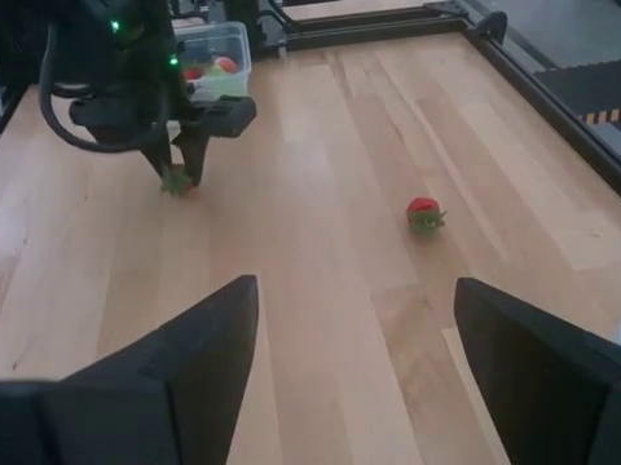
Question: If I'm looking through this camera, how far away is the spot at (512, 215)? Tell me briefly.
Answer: Along the camera's viewing axis, the spot at (512, 215) is 429 mm out.

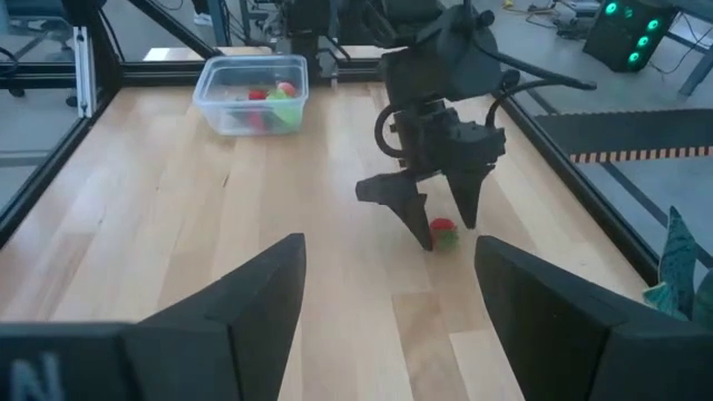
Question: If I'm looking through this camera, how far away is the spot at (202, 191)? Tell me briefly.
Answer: Along the camera's viewing axis, the spot at (202, 191) is 488 mm out.

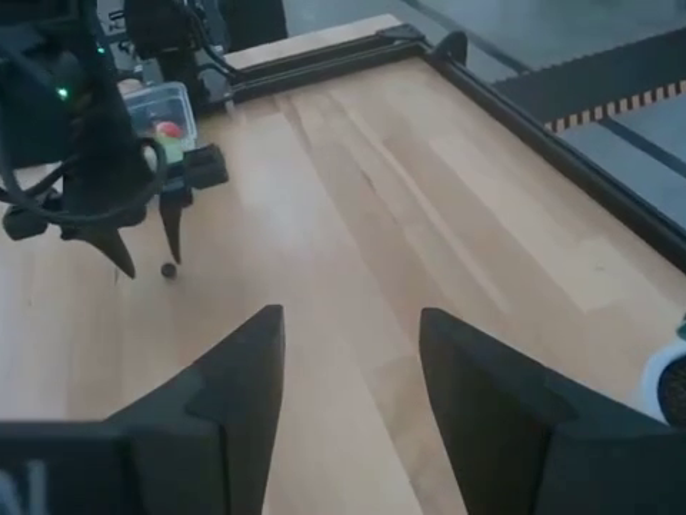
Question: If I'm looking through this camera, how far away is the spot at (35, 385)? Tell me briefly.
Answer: Along the camera's viewing axis, the spot at (35, 385) is 384 mm out.

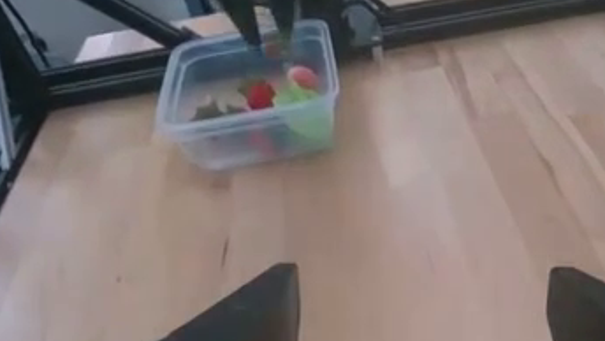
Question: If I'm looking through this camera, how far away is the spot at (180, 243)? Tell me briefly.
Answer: Along the camera's viewing axis, the spot at (180, 243) is 515 mm out.

